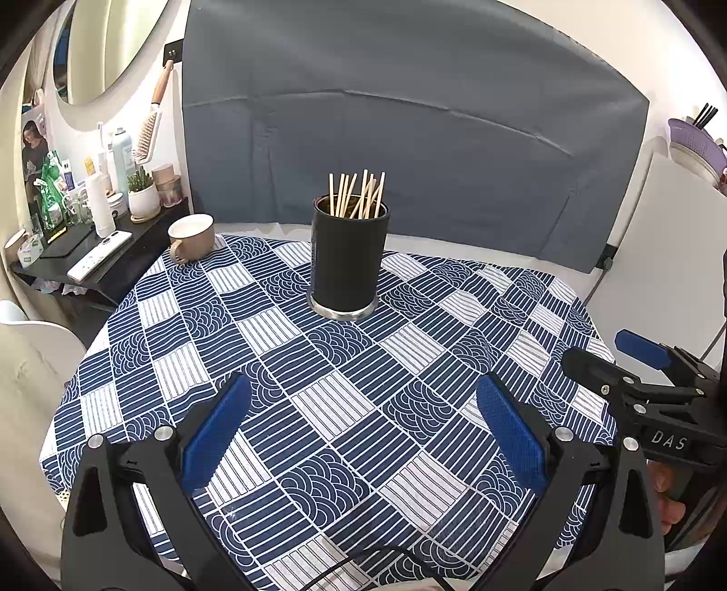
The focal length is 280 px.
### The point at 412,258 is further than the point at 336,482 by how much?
About 346 millimetres

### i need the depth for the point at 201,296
About 424 millimetres

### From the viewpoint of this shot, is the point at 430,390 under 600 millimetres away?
Yes

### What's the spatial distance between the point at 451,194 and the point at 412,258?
About 175 millimetres

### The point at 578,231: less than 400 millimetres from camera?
No

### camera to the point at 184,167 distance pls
About 531 millimetres

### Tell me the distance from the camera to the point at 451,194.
About 573 millimetres

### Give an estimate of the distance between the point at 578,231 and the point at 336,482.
About 813 millimetres

